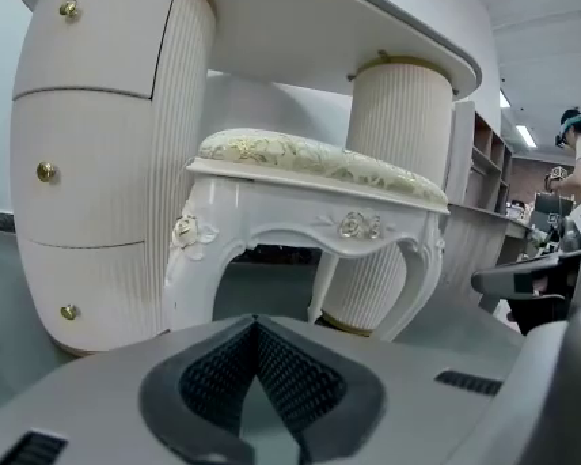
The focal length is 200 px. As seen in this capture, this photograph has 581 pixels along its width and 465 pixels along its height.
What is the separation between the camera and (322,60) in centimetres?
44.3

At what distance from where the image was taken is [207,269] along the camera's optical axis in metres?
0.161

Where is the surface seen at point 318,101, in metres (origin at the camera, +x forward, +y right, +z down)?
(0.695, 0.120, -0.490)

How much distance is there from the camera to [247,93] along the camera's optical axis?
2.115ft

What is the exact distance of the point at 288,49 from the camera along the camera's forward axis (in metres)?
0.405

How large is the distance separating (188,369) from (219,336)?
1.09 inches

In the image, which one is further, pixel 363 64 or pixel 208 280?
pixel 363 64

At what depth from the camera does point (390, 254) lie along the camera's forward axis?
46.8cm

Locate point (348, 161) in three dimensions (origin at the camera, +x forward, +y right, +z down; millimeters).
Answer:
(192, 57, -68)

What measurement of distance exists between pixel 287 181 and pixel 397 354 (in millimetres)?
138

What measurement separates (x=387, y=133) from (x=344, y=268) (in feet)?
1.123

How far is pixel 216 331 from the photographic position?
0.304 feet

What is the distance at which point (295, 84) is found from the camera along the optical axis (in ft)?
1.974

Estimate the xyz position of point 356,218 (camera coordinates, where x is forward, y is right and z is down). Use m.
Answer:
(0.219, 0.070, -0.015)

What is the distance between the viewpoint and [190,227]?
0.149 m

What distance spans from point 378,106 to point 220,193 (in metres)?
0.482

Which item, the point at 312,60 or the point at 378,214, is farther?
the point at 312,60

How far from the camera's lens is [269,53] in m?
0.426

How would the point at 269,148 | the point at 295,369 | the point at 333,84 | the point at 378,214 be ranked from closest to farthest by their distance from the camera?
the point at 295,369, the point at 269,148, the point at 378,214, the point at 333,84

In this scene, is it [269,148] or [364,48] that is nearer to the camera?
[269,148]

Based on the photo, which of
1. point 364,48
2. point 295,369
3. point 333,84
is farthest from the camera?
point 333,84

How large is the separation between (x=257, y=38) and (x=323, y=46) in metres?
0.160

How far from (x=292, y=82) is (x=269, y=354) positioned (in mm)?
738
